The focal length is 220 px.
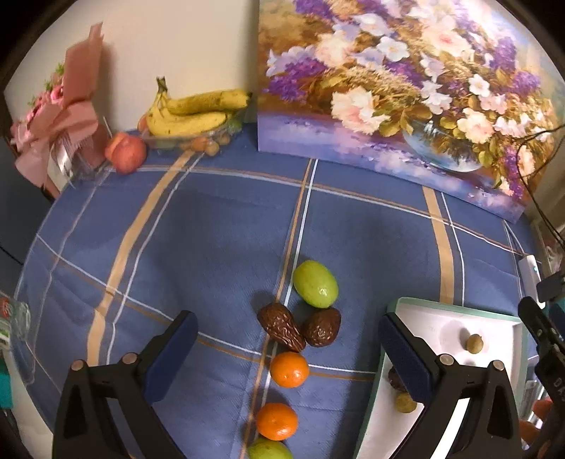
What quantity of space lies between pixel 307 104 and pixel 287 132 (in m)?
0.057

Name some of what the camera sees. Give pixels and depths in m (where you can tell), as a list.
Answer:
- white tray (441, 317): 0.202 m
- green fruit (315, 283): 0.197 m
- pink bouquet (59, 127)
- apple (126, 152): 0.289 m

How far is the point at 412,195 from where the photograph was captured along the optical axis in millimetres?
293

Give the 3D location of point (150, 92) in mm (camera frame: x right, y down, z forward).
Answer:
(-294, -340, 313)

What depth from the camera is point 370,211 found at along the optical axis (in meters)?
0.273

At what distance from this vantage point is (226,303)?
8.54 inches

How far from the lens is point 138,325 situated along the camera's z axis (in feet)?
0.649

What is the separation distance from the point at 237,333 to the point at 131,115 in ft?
1.843

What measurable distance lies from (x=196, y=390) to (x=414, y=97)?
44.6 cm

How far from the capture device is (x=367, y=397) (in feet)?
0.558

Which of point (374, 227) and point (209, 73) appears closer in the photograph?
point (374, 227)

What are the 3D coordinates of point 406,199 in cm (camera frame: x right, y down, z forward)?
(18.4, -7.3, 28.7)

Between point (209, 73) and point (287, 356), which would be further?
point (209, 73)

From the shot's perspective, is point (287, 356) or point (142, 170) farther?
point (142, 170)

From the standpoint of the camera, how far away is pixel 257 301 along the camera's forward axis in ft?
0.719

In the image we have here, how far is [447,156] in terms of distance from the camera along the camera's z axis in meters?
0.253

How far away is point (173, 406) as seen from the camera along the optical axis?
159 mm

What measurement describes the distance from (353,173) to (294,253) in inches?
6.66
